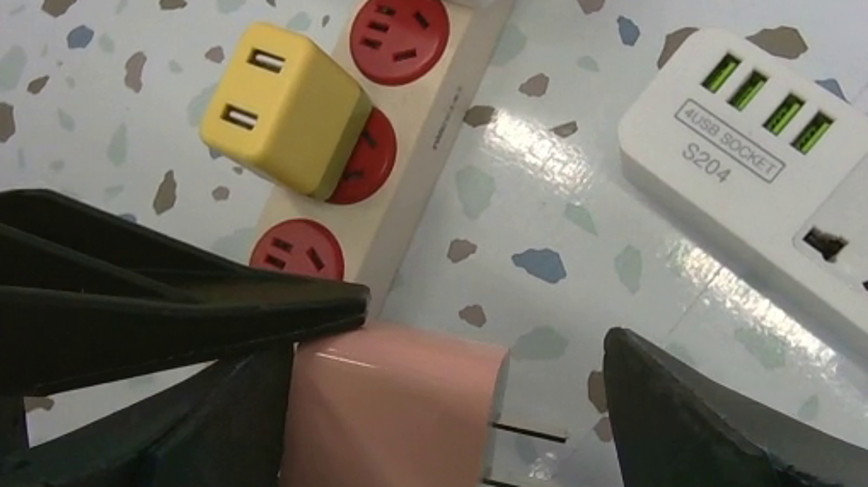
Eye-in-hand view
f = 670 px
Prompt: Is the yellow plug wider than a width of 1 inch? Return a boolean.
Response: True

Prompt: To bring the cream power strip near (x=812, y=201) to the yellow plug, should the robot move it toward the left or the right side of the image?
Response: Left

Prompt: On the screen, which way vertically is the yellow plug from the cream power strip? Up or down?
Response: Up

